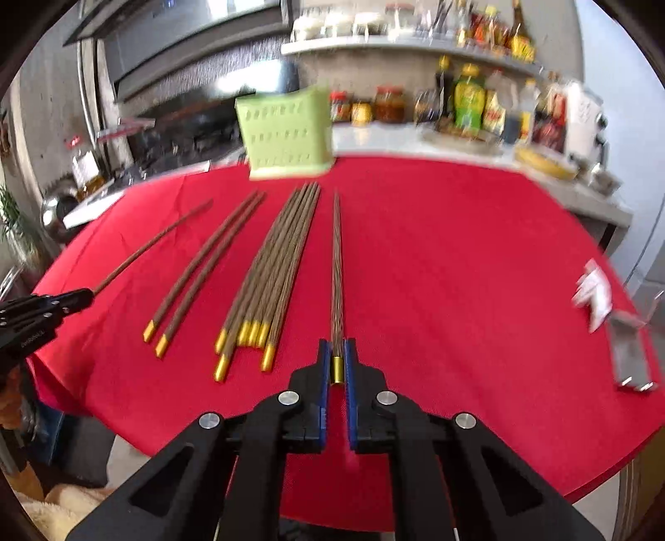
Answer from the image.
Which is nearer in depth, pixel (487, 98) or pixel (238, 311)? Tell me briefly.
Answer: Looks like pixel (238, 311).
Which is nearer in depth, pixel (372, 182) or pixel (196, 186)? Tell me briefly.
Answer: Looks like pixel (372, 182).
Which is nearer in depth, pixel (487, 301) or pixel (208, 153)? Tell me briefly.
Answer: Looks like pixel (487, 301).
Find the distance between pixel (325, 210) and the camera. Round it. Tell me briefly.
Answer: It's about 28 centimetres away.
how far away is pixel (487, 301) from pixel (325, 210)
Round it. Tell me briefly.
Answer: Around 19 centimetres, point to point.
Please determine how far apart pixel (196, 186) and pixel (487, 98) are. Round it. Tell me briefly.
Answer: Best guess: 85 centimetres.
